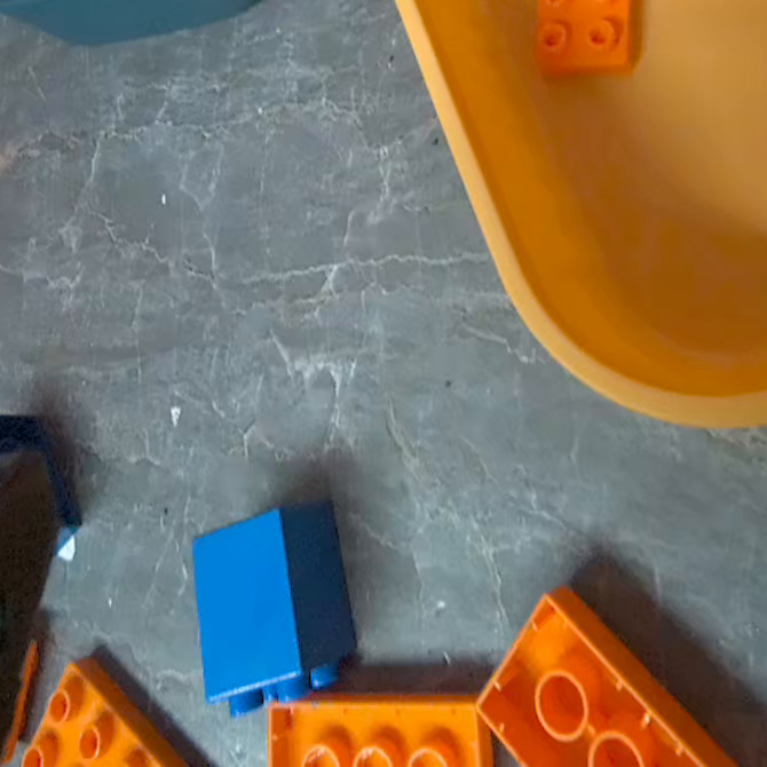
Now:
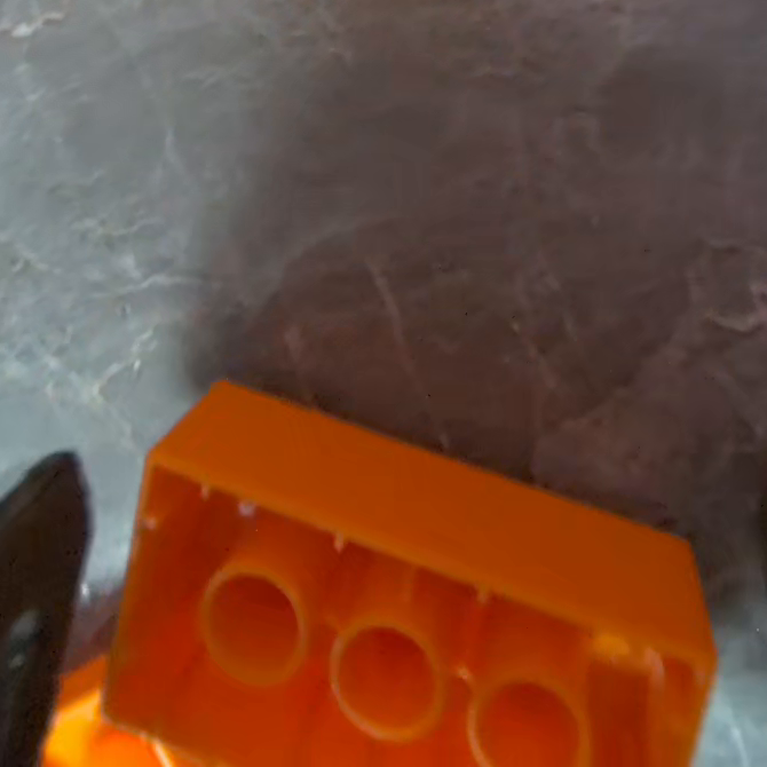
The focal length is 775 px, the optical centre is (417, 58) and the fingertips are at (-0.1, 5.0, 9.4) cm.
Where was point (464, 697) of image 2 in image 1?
out of view
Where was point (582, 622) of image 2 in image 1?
out of view
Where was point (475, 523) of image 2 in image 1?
[678, 722]
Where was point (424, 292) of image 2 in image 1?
[678, 597]
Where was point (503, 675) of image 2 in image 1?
out of view
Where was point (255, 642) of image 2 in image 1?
[557, 715]
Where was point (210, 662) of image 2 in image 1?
[535, 712]
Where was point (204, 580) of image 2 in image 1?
[545, 670]
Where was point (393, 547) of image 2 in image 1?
[643, 702]
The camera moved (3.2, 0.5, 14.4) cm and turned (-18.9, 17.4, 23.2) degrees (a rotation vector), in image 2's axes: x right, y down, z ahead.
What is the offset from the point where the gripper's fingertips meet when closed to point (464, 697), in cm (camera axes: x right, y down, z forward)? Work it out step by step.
Same point in image 1: out of view, so can't triangulate
Depth by eye ≈ 8.5 cm
Right of the camera ≈ 0.5 cm
Down from the camera ≈ 6.6 cm
From the fingertips = (right, down, depth) − fingertips = (0.5, 6.6, 8.5) − (-0.1, 5.0, 9.4) = (0.6, 1.6, -0.9) cm
Is that point where the fingertips would close? yes
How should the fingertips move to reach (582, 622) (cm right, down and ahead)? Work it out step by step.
Same point in image 1: out of view, so can't triangulate
Depth by eye ≈ 8.0 cm
Right of the camera ≈ 1.7 cm
Down from the camera ≈ 5.5 cm
From the fingertips = (right, down, depth) − fingertips = (1.7, 5.5, 8.0) − (-0.1, 5.0, 9.4) = (1.8, 0.5, -1.4) cm
Is that point where the fingertips would close? yes
